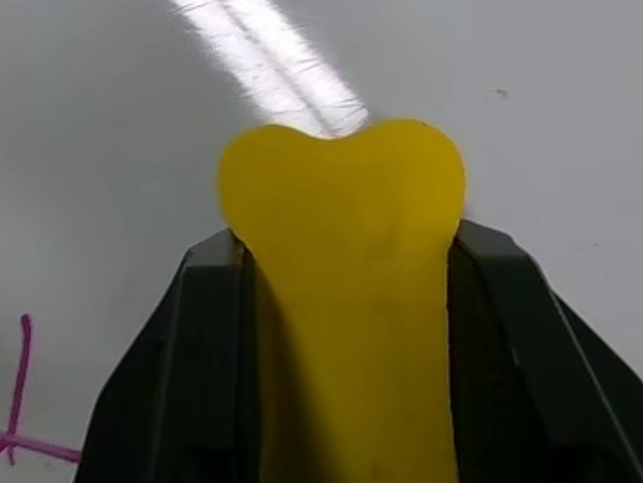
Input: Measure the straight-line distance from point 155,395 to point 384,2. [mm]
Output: About 83 mm.
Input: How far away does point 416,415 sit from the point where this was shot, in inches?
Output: About 3.4 in.
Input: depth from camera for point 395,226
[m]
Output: Depth: 0.091 m.
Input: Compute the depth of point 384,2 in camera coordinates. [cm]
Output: Its depth is about 12.2 cm.
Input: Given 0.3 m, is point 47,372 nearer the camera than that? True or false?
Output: True.
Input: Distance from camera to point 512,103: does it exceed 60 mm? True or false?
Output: True.
